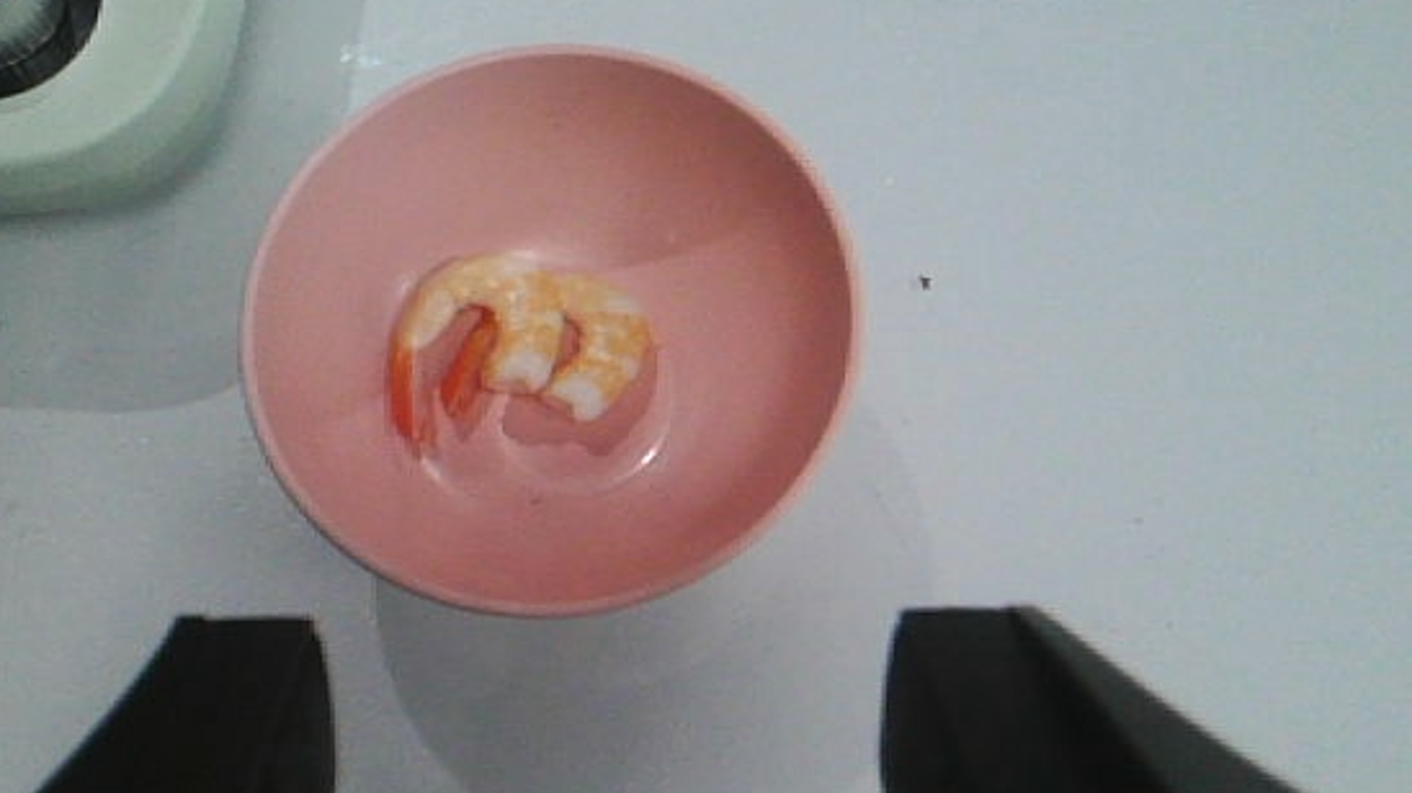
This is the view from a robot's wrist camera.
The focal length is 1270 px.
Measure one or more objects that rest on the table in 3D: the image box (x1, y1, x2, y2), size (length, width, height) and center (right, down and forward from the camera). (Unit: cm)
- pink bowl: [242, 46, 861, 615]; [13.0, 13.0, 5.7]; [-3.5, -0.9, 30.1] cm

